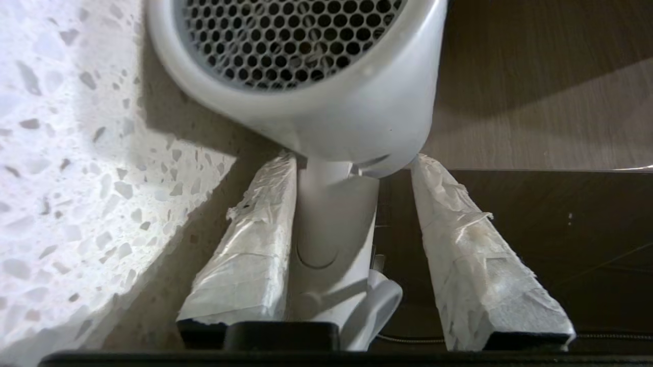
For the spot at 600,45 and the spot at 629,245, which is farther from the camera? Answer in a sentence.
The spot at 629,245, it's more distant.
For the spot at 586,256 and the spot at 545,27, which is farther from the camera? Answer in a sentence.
The spot at 586,256, it's more distant.
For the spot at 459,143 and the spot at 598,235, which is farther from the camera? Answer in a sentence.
The spot at 598,235, it's more distant.
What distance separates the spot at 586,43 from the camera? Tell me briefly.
Roughly 9.3in.
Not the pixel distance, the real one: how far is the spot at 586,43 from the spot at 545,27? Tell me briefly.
Roughly 1.2in in a straight line.
